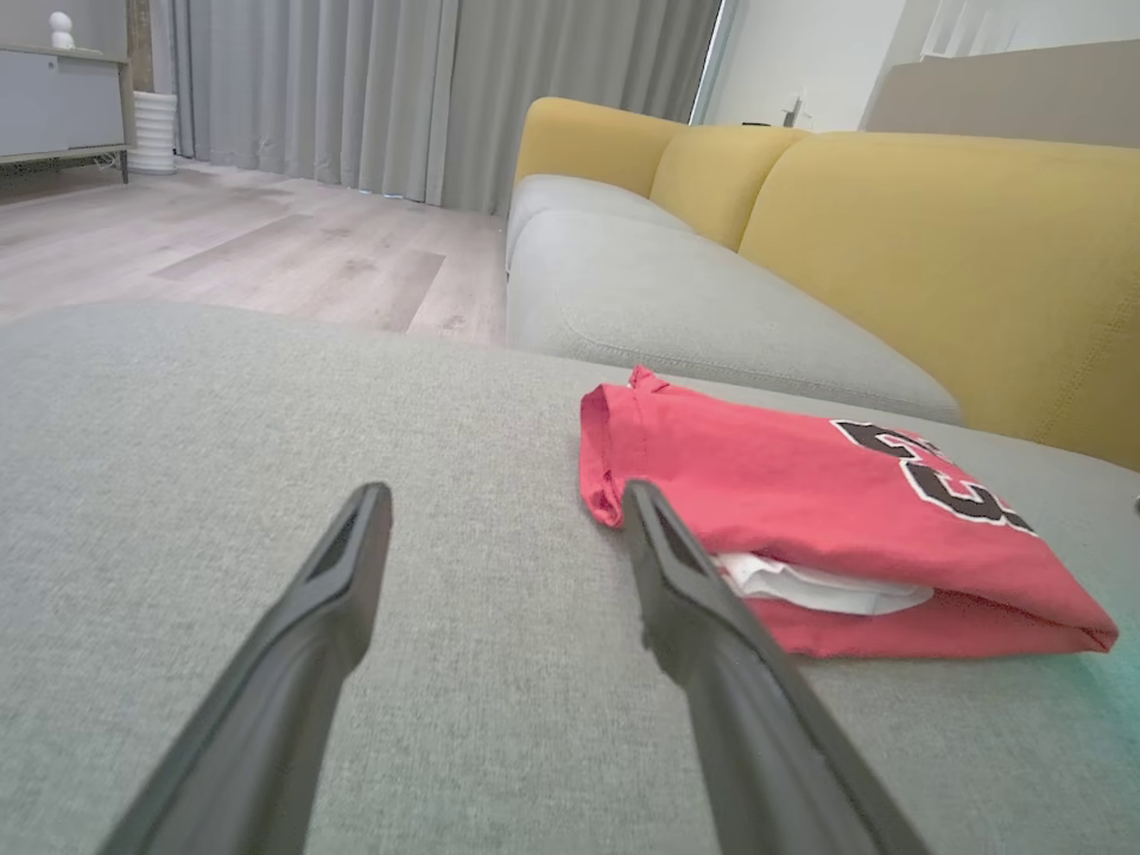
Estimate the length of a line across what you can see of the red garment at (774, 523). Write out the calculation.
Physical size: about 22.1 cm
Edge pixels: (579, 475), (1095, 602)
Apparent size = sqrt((1095 - 579)^2 + (602 - 475)^2) = 531 px
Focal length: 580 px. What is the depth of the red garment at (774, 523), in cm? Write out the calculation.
Distance from the camera = focal length * physical size / apparent size = 580 * 22.1 / 531 = 24.1 cm
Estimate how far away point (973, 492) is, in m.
0.267
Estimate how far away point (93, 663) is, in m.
0.172
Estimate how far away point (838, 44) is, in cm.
183.0
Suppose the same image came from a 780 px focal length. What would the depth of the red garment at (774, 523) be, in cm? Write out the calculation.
Distance from the camera = focal length * physical size / apparent size = 780 * 22.1 / 531 = 32.5 cm
